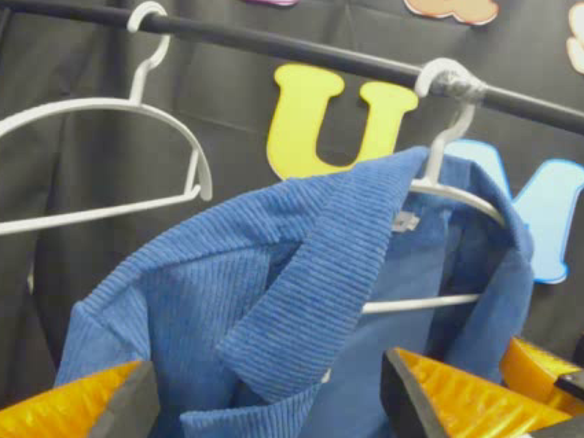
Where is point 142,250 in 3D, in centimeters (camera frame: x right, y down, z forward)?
(-7.5, 2.0, 21.4)

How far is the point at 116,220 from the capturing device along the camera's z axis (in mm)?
926

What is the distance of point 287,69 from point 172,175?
0.39 m

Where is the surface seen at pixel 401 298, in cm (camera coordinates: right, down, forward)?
(8.1, 6.9, 31.6)

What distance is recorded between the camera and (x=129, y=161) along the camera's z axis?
0.94 meters

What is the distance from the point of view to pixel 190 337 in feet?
0.70

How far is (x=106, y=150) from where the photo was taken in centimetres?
94.1

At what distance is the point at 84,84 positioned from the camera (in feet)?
3.09

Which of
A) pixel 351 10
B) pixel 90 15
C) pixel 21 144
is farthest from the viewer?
pixel 351 10

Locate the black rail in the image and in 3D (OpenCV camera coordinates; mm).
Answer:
(352, 62), at (45, -125, 291)

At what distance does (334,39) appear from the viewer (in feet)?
3.15

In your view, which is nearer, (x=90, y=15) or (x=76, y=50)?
(x=90, y=15)

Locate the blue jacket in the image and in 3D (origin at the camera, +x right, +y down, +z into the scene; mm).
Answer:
(268, 349), at (-10, 71, 200)

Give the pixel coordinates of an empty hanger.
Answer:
[48, 165]

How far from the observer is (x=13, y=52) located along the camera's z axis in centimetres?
75.1

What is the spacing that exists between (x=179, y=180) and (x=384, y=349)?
72.9 cm

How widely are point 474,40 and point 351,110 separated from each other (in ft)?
1.22

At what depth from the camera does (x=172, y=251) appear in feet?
0.70

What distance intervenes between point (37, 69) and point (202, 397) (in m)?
0.94

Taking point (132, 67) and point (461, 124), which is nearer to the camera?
point (461, 124)
